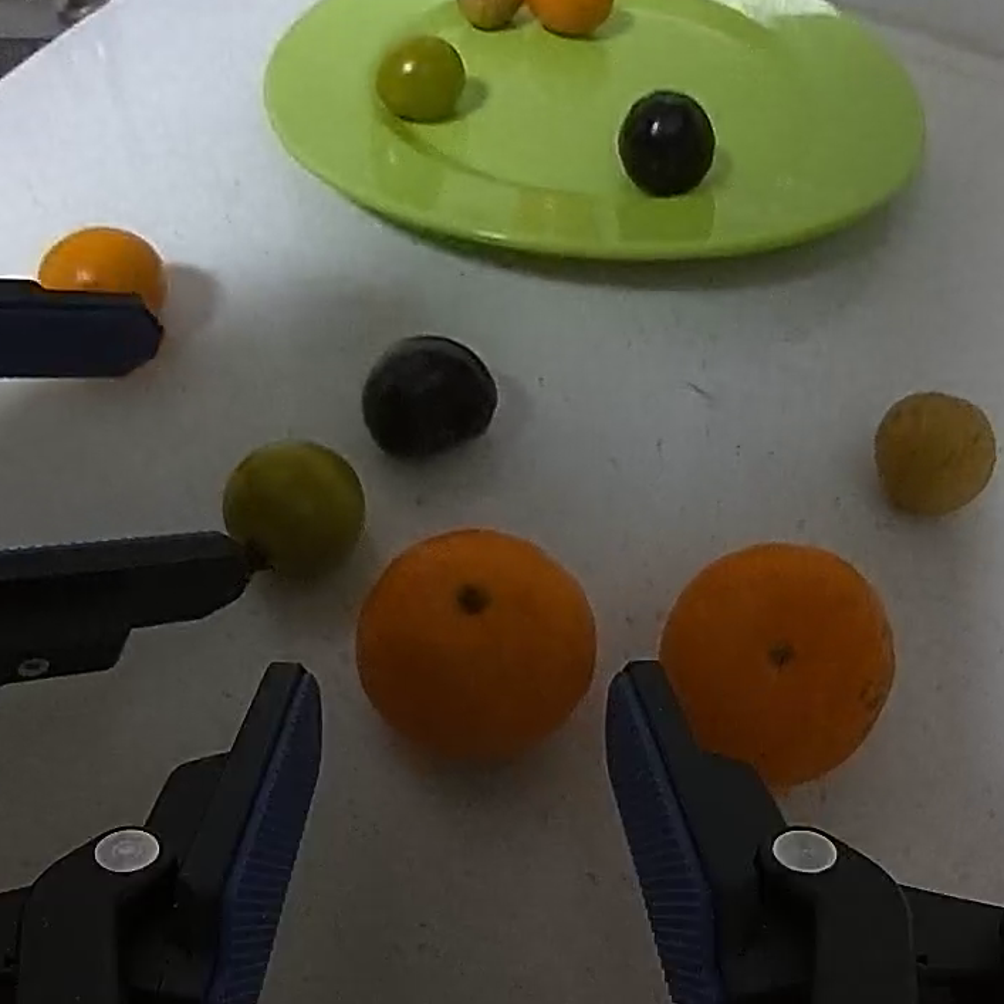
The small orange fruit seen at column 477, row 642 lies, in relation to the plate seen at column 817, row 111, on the left side of it in the image.
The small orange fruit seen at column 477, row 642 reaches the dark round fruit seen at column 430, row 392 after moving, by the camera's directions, 9 mm to the left, 41 mm up and 47 mm forward.
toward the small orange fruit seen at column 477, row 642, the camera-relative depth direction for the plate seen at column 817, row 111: closer
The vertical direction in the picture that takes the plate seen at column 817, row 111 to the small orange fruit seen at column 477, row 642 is down.
